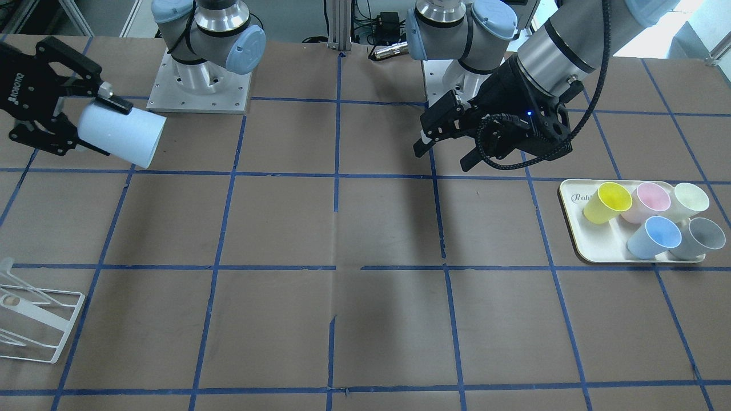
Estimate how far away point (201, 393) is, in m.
0.72
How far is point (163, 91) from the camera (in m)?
1.06
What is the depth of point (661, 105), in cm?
114.4
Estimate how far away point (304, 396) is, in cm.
72.3
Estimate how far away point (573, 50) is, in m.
0.40
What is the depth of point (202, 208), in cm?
90.9
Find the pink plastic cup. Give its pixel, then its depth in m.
(648, 199), 0.921 m
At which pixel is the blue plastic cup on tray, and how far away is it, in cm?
(657, 234), 87.3 cm
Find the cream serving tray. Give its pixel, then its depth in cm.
(607, 242), 90.7 cm
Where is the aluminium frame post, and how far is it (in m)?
(340, 11), 1.093 m
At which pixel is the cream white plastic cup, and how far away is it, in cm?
(687, 200), 92.1 cm
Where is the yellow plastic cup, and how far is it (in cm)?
(610, 199), 92.1 cm
